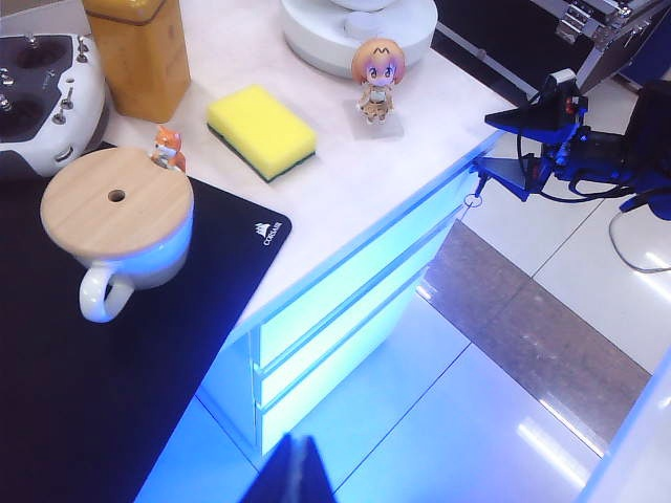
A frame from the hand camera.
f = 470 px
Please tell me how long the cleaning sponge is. 0.106m.
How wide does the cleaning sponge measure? 0.074m.
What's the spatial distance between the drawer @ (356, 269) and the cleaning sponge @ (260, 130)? 0.189m.
